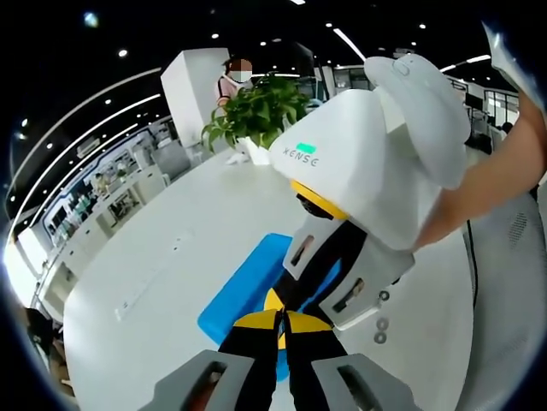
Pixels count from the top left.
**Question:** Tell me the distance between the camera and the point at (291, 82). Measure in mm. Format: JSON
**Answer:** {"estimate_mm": 486}

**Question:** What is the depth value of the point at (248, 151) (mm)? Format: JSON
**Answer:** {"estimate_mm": 695}

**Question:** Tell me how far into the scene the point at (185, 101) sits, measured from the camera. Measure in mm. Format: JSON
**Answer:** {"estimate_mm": 2113}

